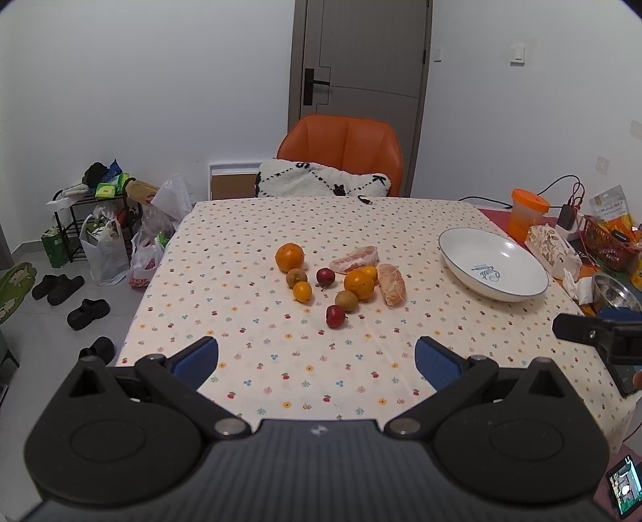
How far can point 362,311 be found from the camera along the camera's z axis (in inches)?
14.22

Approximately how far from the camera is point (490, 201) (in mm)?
1232

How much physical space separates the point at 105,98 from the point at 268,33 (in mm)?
1083

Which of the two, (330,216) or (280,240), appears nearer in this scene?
(280,240)

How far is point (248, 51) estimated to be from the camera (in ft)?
4.441

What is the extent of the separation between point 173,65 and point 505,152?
72.03 inches

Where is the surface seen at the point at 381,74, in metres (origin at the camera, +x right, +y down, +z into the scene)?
(0.385, -1.198, 1.539)

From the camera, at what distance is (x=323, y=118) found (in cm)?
106.4

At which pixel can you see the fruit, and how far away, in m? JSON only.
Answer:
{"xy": [360, 285], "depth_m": 0.364}

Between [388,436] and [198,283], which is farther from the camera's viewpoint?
[198,283]

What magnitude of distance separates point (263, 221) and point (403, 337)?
348 mm

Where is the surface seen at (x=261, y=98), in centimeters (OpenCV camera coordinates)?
(-33.8, -99.8, 152.9)

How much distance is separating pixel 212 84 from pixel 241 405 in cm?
176.5

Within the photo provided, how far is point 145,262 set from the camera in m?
1.418

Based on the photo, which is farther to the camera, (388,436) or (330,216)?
(330,216)

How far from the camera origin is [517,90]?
899mm

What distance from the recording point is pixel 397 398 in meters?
0.259

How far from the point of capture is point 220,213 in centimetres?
58.0
